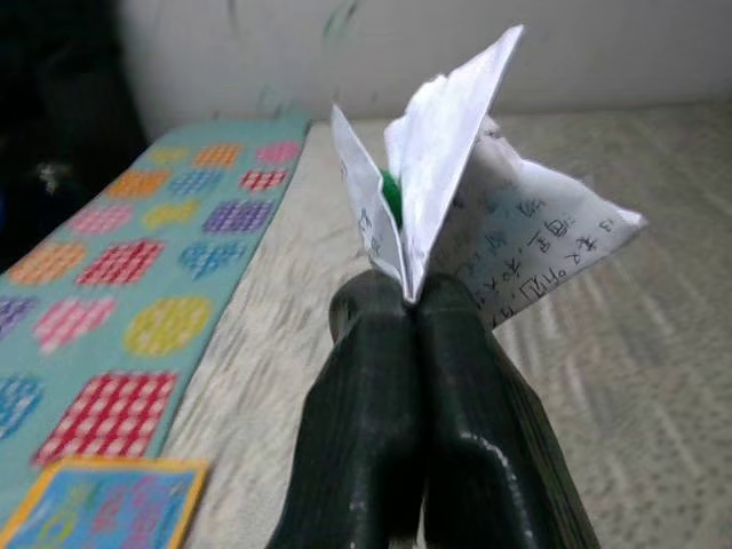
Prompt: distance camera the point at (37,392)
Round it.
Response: 24 in or so.

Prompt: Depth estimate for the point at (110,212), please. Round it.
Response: Approximately 39 in.

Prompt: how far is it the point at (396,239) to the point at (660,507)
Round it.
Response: About 19 in apart.

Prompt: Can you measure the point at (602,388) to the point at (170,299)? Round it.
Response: I'd say 25 in.

